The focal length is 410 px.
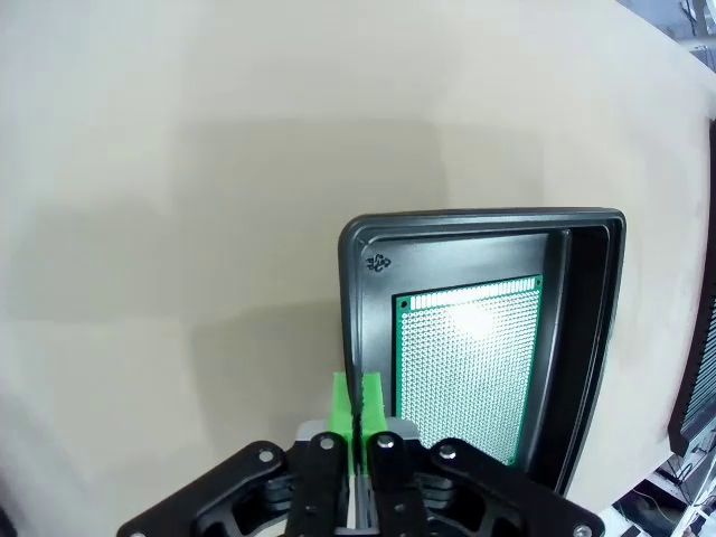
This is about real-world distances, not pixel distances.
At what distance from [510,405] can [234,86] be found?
0.671 feet

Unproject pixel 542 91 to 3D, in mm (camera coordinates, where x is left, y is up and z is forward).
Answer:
(-123, 122, 232)

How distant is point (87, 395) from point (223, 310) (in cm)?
9.2

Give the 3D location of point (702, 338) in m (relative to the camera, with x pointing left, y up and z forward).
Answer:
(-0.453, -0.085, 0.388)

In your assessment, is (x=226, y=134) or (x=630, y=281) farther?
(x=630, y=281)

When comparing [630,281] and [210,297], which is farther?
[630,281]

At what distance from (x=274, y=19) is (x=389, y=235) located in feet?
0.442

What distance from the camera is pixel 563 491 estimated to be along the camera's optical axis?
18.4 centimetres

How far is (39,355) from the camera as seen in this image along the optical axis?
161mm

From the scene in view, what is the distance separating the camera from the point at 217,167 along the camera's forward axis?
0.584 feet

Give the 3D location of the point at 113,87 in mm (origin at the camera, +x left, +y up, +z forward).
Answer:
(115, 87, 151)

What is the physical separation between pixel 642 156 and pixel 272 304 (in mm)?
329

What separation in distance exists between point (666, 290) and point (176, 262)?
445mm

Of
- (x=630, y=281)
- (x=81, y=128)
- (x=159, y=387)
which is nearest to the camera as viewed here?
(x=81, y=128)

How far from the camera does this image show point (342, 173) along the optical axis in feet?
0.655

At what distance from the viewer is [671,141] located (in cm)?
30.1

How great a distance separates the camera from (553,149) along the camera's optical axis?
24.5 centimetres

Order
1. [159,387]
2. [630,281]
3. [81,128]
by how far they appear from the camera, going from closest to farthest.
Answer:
1. [81,128]
2. [159,387]
3. [630,281]

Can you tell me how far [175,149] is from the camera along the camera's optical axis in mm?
169

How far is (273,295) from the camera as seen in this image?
0.201 metres

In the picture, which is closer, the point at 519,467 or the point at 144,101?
the point at 144,101

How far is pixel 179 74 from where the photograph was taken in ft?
0.529

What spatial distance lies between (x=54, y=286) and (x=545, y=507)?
0.708 ft
